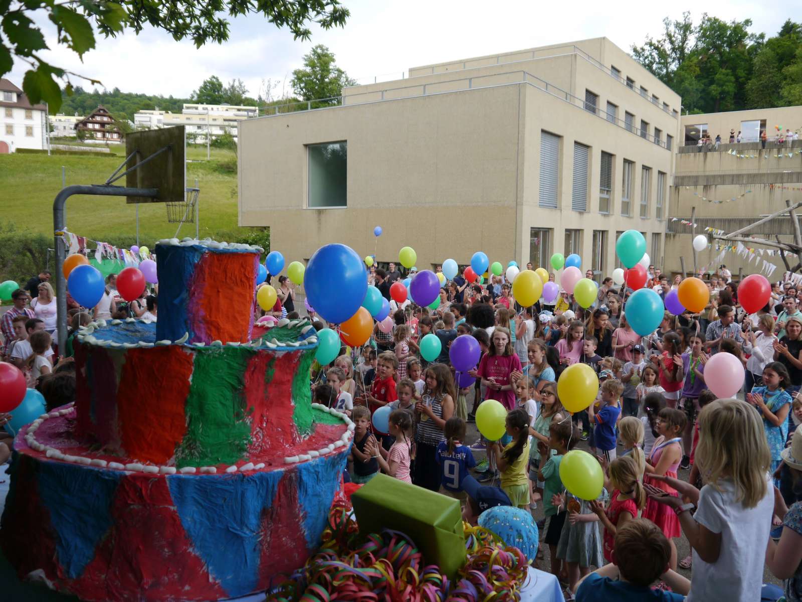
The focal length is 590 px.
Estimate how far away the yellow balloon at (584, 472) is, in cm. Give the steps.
Edge pixels: (581, 450), (581, 499)
Actual size: about 32.4 cm
Size in pixels = 499 - 450 = 49 px
Depth = focal length * actual size / size in pixels = 590 * 32.4 / 49 = 390.1 cm
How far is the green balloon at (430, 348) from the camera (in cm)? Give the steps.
Edge pixels: (430, 333), (430, 362)
Actual size: about 37.5 cm
Size in pixels = 362 - 333 = 29 px
Depth = focal length * actual size / size in pixels = 590 * 37.5 / 29 = 762.9 cm
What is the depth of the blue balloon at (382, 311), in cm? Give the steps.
Edge pixels: (388, 300), (377, 321)
Actual size: about 35.0 cm
Size in pixels = sqrt((388 - 377)^2 + (321 - 300)^2) = 24 px
Depth = focal length * actual size / size in pixels = 590 * 35.0 / 24 = 860.4 cm
